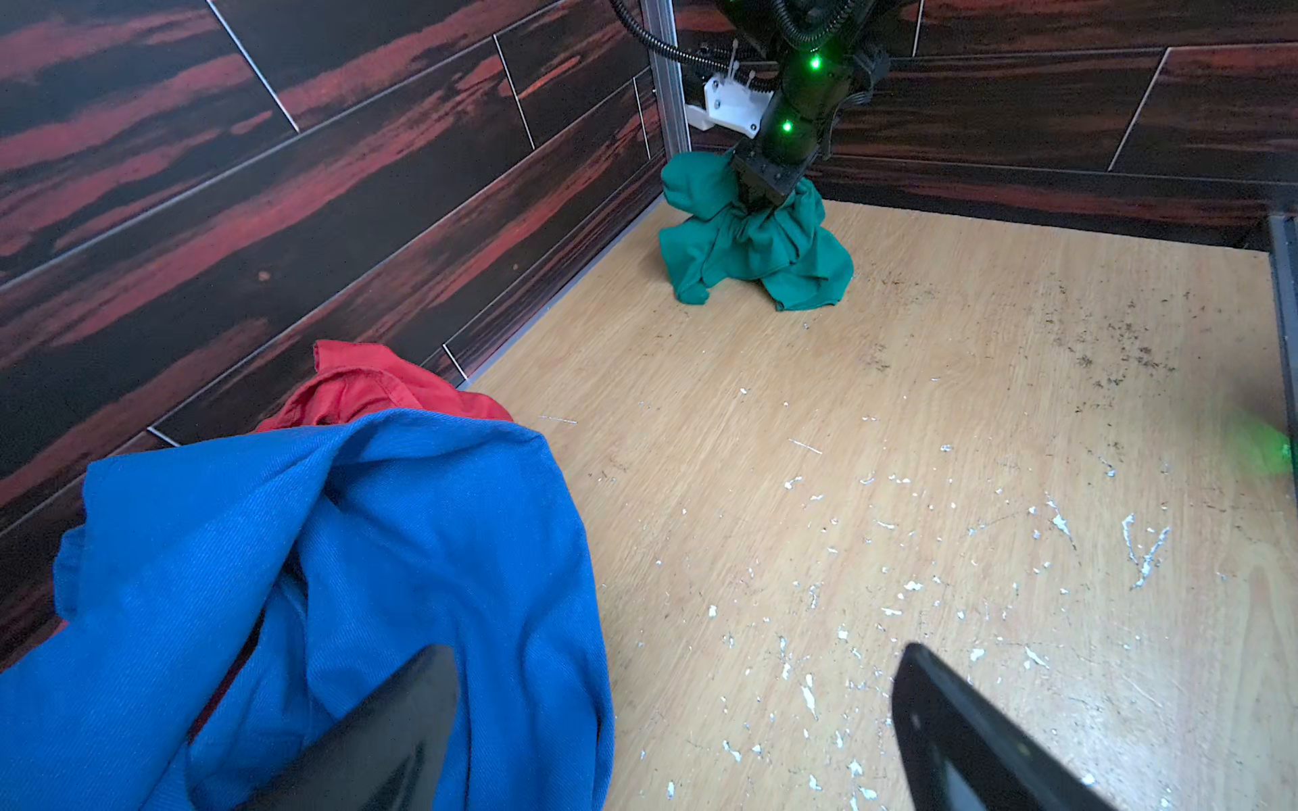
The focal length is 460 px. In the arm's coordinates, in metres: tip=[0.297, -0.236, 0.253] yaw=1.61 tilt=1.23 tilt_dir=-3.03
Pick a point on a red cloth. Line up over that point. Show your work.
Red cloth: pixel (366, 386)
Spot straight below the gripper: (741, 797)
Error right in the image ~ -0.241 m
Error up in the image ~ 0.223 m
Image right, in the arm's axes = (cos(yaw), sin(yaw)) = (cos(1.61), sin(1.61)) = (-0.039, 0.999)
Image up, in the arm's axes = (-sin(yaw), cos(yaw)) = (-0.999, -0.039)
Move = error right * image right + error up * image up = -0.241 * (-0.039, 0.999) + 0.223 * (-0.999, -0.039) = (-0.213, -0.249) m
New position = tip + move = (0.297, -0.236) + (-0.213, -0.249) = (0.084, -0.485) m
Length of the move = sqrt((-0.213)**2 + (-0.249)**2) = 0.328 m
Already lined up (within 0.02 m)? 0.328 >= 0.02, so no
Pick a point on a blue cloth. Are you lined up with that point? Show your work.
Blue cloth: pixel (393, 534)
Spot straight below the gripper: (741, 797)
Error right in the image ~ -0.213 m
Error up in the image ~ 0.129 m
Image right, in the arm's axes = (cos(yaw), sin(yaw)) = (cos(1.61), sin(1.61)) = (-0.039, 0.999)
Image up, in the arm's axes = (-sin(yaw), cos(yaw)) = (-0.999, -0.039)
Move = error right * image right + error up * image up = -0.213 * (-0.039, 0.999) + 0.129 * (-0.999, -0.039) = (-0.121, -0.218) m
New position = tip + move = (0.297, -0.236) + (-0.121, -0.218) = (0.176, -0.454) m
Length of the move = sqrt((-0.121)**2 + (-0.218)**2) = 0.249 m
Lined up (within 0.02 m)? 0.249 >= 0.02, so no
